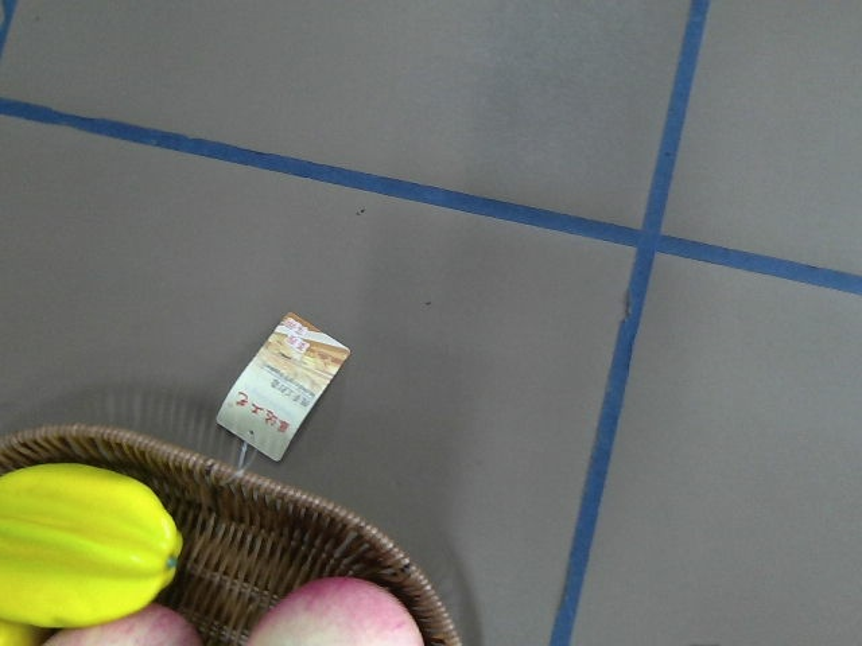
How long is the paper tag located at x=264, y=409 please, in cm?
Approximately 7.1 centimeters
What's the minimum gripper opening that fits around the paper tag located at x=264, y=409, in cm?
Approximately 4.2 centimeters
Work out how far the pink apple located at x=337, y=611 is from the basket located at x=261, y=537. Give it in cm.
Approximately 7.3 centimeters
